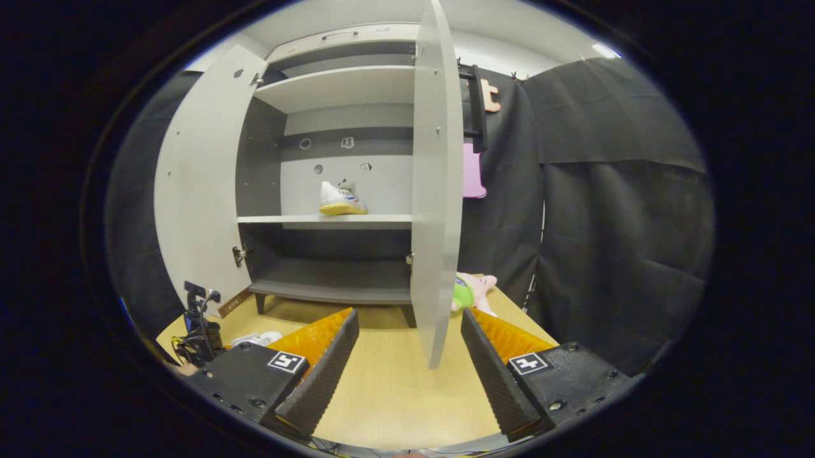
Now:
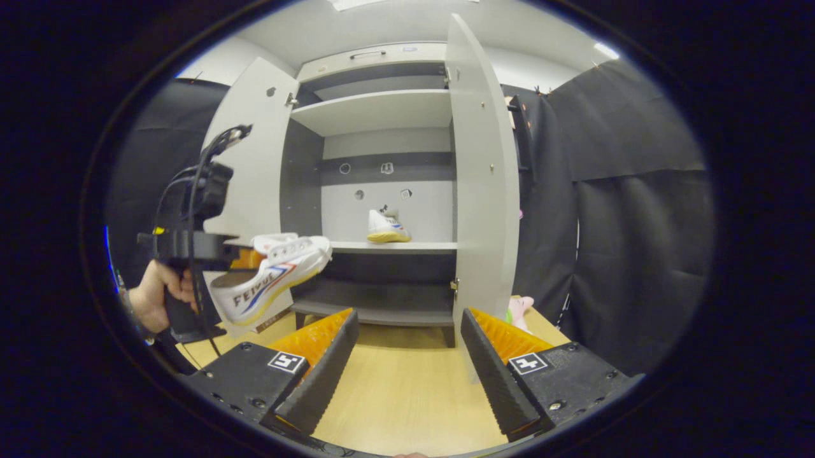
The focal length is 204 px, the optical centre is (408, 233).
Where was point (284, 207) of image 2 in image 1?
[241, 184]
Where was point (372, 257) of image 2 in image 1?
[329, 233]
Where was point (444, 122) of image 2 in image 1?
[408, 98]
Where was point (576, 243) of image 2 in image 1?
[541, 224]
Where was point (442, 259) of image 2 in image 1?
[399, 234]
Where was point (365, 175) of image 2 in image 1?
[325, 150]
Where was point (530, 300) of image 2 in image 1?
[493, 279]
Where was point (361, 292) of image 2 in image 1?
[319, 270]
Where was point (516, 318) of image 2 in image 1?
[478, 297]
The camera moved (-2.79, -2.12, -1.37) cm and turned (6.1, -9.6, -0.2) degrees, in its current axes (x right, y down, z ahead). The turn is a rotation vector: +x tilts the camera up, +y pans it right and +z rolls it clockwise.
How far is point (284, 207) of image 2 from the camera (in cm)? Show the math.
Same point in image 1: (241, 184)
Lens distortion: too large to triangulate
Estimated depth ≈ 50.3 cm
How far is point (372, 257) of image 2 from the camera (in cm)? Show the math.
Same point in image 1: (329, 233)
Lens distortion: small
Corrected for the turn = (329, 233) rotated by (-6.1, 9.6, 0.2) degrees = (366, 254)
Disparity in x = 366 − 372 = -6 px, too small to triangulate
Estimated depth ≈ 71.9 cm
